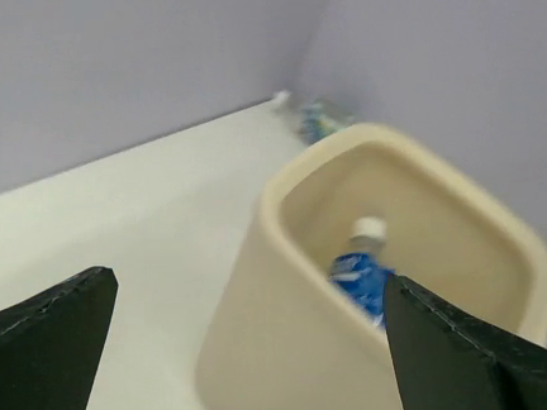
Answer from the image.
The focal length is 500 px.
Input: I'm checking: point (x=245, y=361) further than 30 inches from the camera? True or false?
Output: False.
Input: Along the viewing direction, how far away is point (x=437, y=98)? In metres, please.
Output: About 0.765 metres.
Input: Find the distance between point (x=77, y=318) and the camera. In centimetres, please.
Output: About 12.1 centimetres.
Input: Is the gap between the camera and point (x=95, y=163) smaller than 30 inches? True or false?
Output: True.
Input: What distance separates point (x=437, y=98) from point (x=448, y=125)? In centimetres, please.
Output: About 4.6 centimetres.
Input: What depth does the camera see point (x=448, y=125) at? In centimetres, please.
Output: About 76.8 centimetres.
